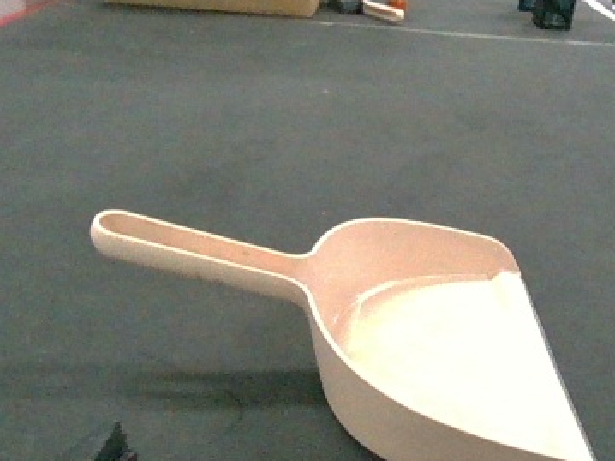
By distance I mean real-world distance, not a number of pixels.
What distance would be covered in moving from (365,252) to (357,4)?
4.005 ft

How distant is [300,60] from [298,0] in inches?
15.01

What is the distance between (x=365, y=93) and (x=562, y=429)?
2.393 feet

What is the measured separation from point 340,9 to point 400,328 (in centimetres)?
127.7

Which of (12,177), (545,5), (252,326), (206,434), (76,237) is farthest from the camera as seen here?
(545,5)

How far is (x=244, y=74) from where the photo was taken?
3.584ft

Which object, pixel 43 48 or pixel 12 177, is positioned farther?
pixel 43 48

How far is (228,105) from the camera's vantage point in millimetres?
955

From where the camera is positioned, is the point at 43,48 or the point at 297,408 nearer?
the point at 297,408

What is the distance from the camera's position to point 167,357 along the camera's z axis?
1.476 ft

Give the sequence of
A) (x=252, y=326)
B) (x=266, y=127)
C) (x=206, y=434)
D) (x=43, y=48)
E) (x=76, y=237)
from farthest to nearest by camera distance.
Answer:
1. (x=43, y=48)
2. (x=266, y=127)
3. (x=76, y=237)
4. (x=252, y=326)
5. (x=206, y=434)

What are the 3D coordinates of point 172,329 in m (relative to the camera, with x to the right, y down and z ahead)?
(-0.092, 0.069, 0.477)

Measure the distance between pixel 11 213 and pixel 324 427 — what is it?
1.294 feet

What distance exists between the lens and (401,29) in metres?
1.466

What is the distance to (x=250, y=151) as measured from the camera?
0.796m

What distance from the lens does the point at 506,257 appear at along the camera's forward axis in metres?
0.529

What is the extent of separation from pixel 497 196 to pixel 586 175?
0.136 metres

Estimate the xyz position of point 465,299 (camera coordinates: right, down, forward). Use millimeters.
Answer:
(119, 52, 509)

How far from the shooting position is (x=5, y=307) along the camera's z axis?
50.2 centimetres

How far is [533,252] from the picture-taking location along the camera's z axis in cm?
59.2

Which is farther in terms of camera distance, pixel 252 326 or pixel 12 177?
pixel 12 177

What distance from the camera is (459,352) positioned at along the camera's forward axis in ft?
1.473

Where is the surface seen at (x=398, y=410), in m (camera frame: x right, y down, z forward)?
(0.045, 0.089, 0.330)
